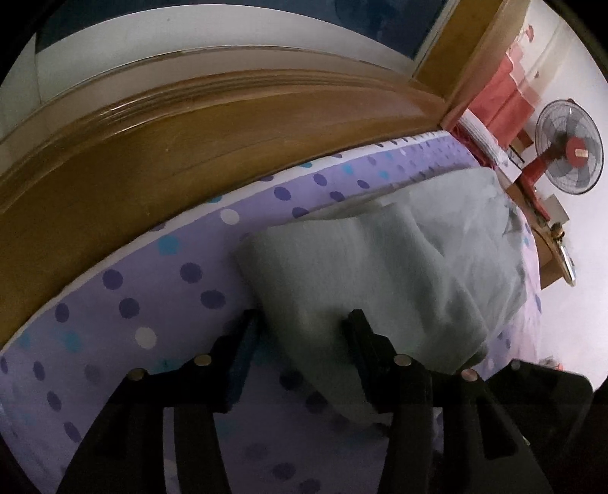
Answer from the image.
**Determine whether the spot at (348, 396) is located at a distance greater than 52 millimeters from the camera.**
Yes.

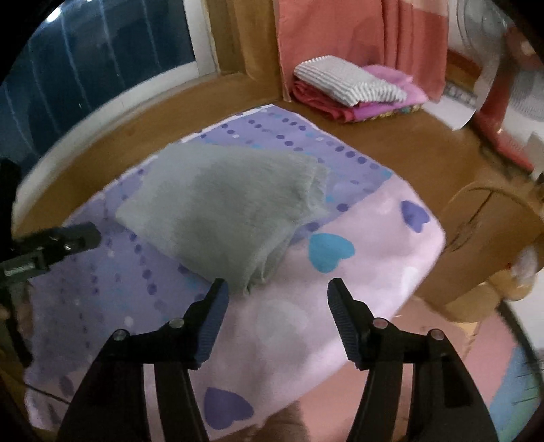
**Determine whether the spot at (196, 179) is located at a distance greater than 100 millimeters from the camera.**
Yes.

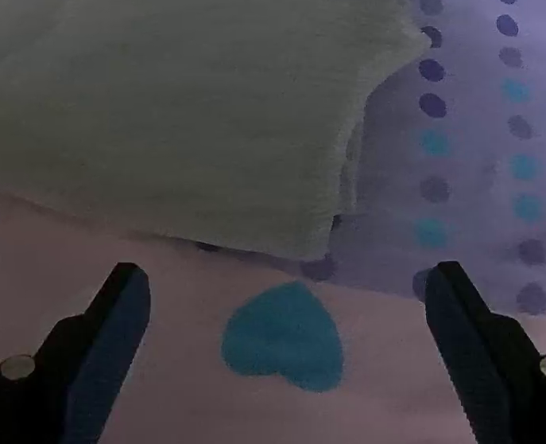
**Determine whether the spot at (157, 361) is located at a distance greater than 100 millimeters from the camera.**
Yes.

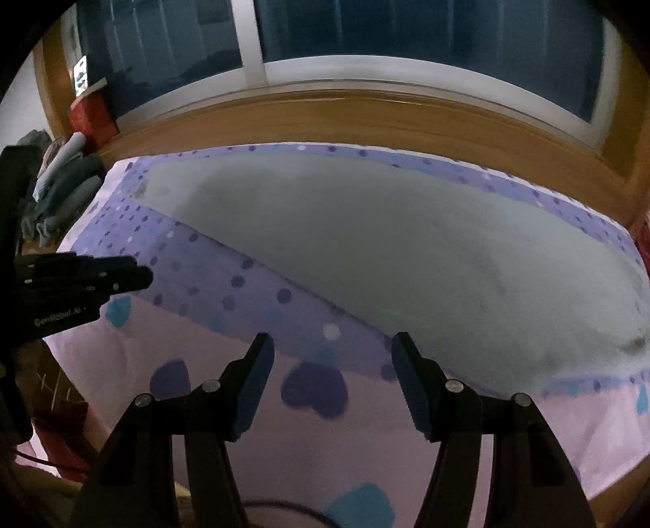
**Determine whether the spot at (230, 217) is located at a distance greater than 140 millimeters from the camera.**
Yes.

